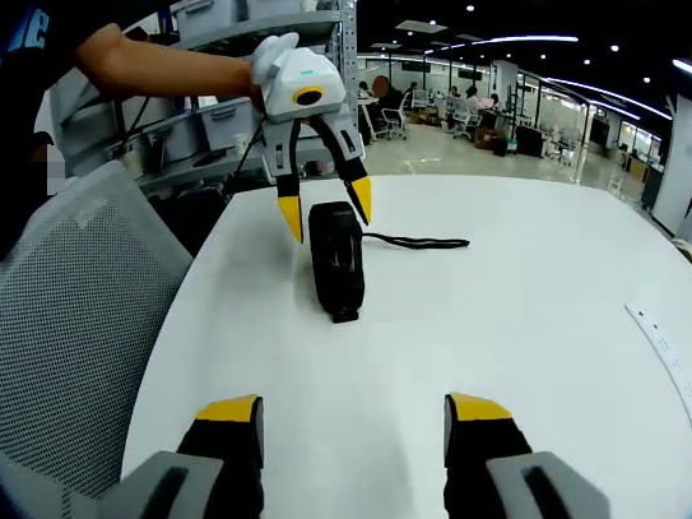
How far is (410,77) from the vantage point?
511.7cm

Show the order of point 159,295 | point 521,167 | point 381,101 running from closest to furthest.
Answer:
point 159,295
point 521,167
point 381,101

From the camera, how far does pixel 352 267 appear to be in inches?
9.04

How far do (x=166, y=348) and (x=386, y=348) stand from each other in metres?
0.21

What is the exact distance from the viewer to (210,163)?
937 millimetres

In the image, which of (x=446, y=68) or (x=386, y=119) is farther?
(x=446, y=68)

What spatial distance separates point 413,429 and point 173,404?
192 mm

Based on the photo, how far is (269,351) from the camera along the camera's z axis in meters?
0.22

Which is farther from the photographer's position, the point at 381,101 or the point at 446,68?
the point at 446,68

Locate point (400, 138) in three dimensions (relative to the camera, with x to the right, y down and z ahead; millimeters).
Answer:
(922, -2094, 4236)

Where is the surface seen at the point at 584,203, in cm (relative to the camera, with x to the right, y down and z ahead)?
(61.7, -15.6, 48.4)

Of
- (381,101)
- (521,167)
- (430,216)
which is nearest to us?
(430,216)

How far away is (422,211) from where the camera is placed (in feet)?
1.37

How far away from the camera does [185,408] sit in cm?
16.5

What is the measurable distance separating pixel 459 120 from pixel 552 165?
6.429 ft

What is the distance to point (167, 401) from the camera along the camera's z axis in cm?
16.8

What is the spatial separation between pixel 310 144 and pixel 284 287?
850 millimetres

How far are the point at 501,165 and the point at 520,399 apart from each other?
4099 millimetres

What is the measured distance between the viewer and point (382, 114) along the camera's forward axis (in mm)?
3903

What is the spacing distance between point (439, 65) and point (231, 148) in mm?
6150

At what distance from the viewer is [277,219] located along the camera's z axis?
41.3 centimetres

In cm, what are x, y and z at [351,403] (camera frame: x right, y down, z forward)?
(0.3, 10.4, 17.5)

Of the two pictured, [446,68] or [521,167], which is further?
[446,68]
